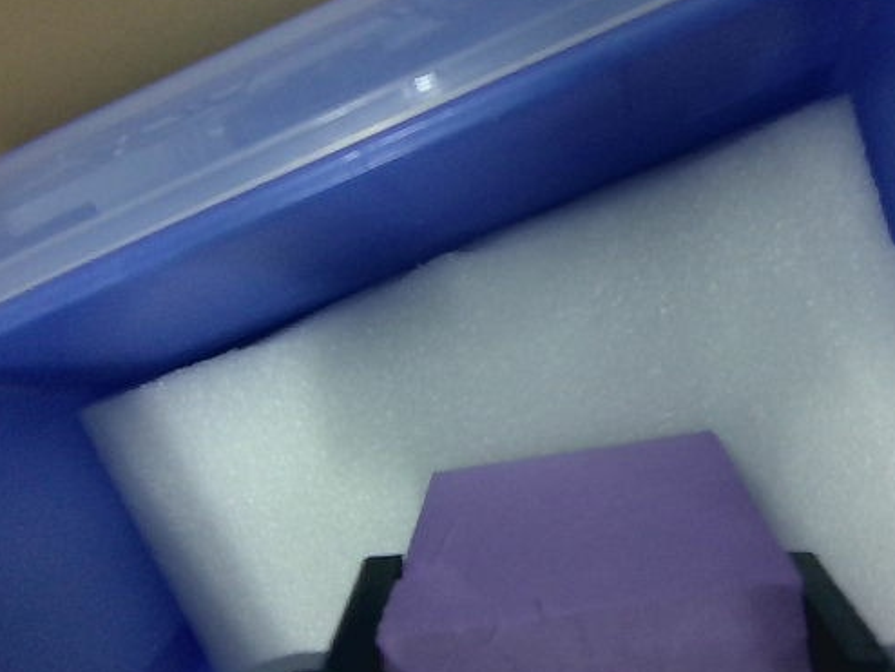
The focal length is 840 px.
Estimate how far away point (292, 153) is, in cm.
14.6
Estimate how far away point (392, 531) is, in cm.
18.4
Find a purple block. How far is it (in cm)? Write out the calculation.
Pixel: (607, 585)
Endpoints: (401, 580), (798, 580)
Size in pixels = 798 - 401 = 397 px
Physical size ≈ 6.2 cm
Distance = focal length · physical size / size in pixels = 840 · 6.2 / 397 = 13.1 cm
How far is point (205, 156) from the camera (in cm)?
15.6
